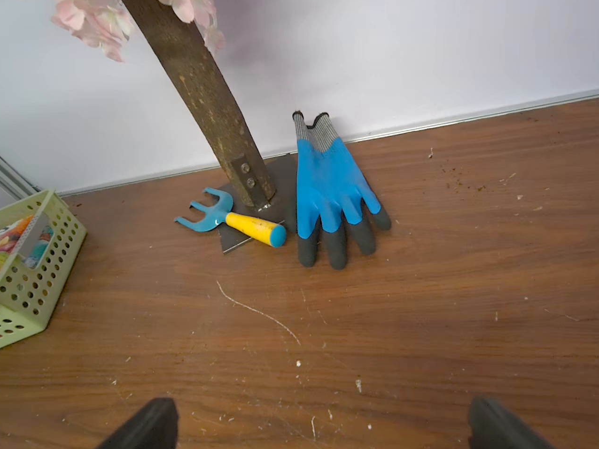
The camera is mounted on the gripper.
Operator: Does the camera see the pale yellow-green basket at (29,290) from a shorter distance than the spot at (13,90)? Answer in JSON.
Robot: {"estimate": true}
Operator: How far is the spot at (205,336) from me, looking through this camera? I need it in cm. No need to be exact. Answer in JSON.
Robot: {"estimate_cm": 34}
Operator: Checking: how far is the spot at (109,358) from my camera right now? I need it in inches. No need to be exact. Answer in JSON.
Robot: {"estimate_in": 14}
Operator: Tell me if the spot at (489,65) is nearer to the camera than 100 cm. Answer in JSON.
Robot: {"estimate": true}
